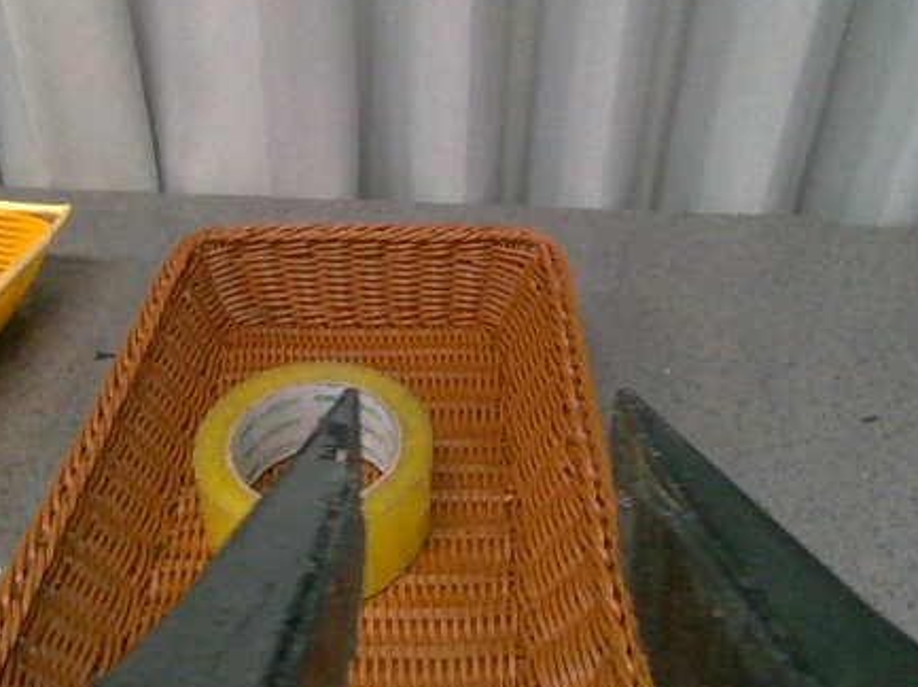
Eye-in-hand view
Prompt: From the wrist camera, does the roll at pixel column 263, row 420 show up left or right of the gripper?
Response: left

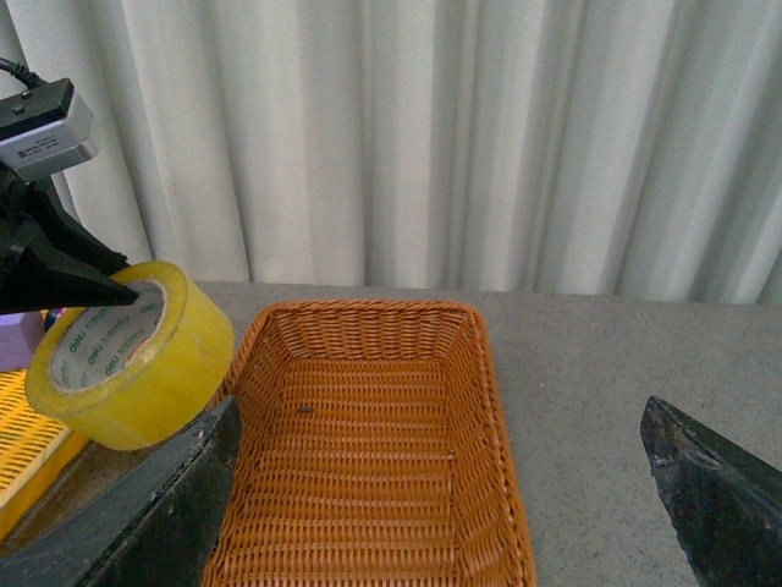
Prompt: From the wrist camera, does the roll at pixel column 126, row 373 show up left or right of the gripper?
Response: left

